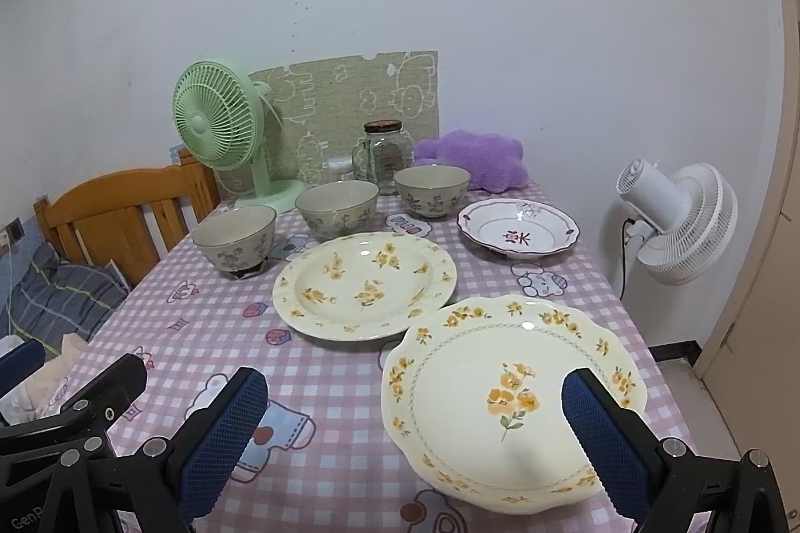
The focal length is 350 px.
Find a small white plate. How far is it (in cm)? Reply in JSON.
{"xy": [524, 231], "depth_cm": 52.2}
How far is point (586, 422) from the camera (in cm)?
9.2
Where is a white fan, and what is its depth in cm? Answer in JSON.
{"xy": [689, 212], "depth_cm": 55.3}
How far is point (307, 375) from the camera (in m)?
0.314
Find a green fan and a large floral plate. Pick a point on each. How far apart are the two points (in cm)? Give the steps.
Green fan: pixel (218, 114), depth ≈ 47.9 cm
Large floral plate: pixel (367, 284), depth ≈ 42.4 cm
Difference across the image ≈ 38.5 cm
Depth difference = 47.9 − 42.4 = 5.5 cm
Total distance = √(difference across the image² + depth difference²) = √(38.5² + 5.5²) = 38.9 cm
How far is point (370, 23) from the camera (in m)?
0.588
